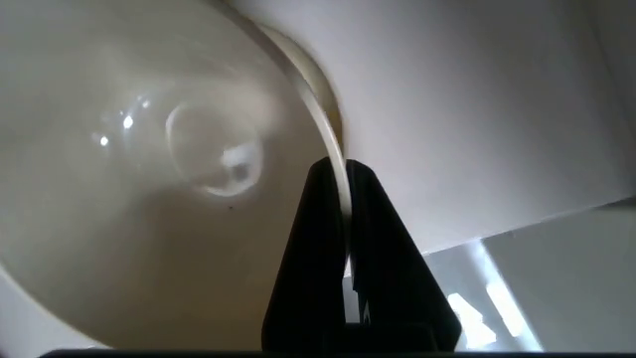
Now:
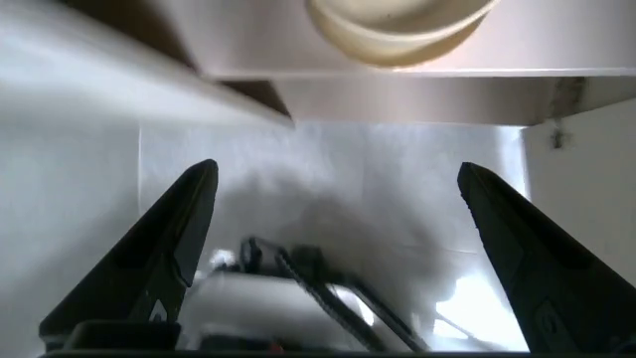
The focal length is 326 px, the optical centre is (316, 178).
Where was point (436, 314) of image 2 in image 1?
out of view
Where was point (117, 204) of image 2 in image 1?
out of view
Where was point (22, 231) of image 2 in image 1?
out of view
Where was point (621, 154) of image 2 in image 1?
[589, 240]
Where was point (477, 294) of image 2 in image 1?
out of view
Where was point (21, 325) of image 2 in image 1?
out of view
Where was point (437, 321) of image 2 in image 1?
out of view
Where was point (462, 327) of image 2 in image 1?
out of view
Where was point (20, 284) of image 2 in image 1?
out of view
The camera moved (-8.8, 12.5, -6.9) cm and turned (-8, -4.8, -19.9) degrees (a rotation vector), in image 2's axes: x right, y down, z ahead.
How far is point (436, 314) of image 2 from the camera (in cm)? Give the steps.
Same point in image 1: out of view, so can't triangulate
Depth ≈ 72.2 cm
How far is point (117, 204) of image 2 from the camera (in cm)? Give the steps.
Same point in image 1: out of view, so can't triangulate
Depth ≈ 74.3 cm
